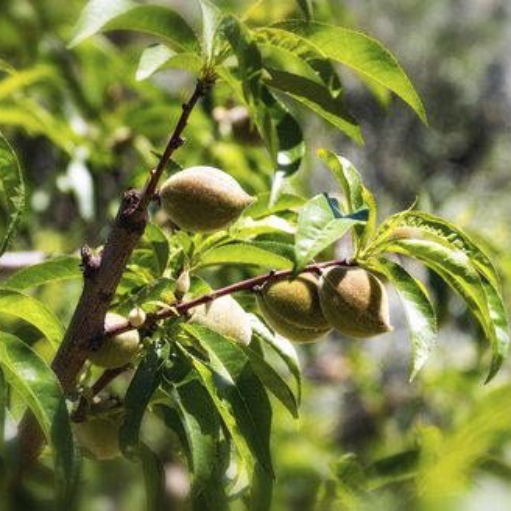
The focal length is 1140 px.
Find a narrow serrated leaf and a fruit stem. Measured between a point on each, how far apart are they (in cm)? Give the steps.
Narrow serrated leaf: pixel (354, 55), depth ≈ 50.4 cm
Fruit stem: pixel (218, 293), depth ≈ 53.6 cm
Offset across the image ≈ 12.2 cm
Depth offset = 53.6 - 50.4 = 3.2 cm
Distance = √(offset across the image² + depth offset²) = √(12.2² + 3.2²) = 12.6 cm
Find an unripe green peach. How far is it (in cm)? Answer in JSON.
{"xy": [203, 200], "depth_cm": 51.5}
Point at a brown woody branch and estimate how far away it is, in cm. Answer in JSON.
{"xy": [103, 282], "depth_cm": 51.0}
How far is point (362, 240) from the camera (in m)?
0.526
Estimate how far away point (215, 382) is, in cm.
51.1
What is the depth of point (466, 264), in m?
0.510
